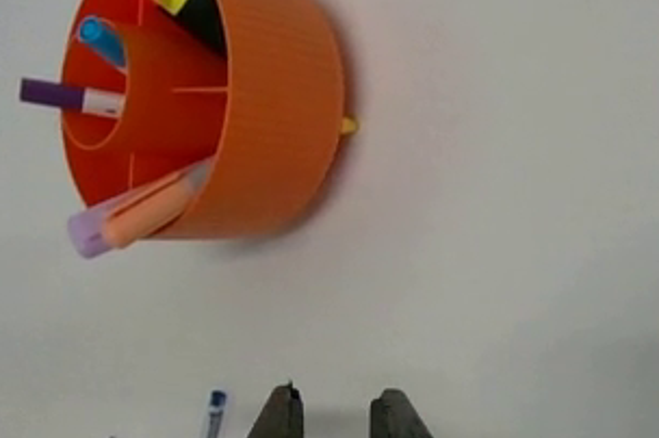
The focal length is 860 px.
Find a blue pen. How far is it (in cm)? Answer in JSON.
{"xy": [92, 31], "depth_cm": 37.5}
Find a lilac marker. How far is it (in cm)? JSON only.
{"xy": [83, 100], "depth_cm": 42.1}
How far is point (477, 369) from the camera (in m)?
0.41
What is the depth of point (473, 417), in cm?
40.8
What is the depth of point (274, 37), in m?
0.40
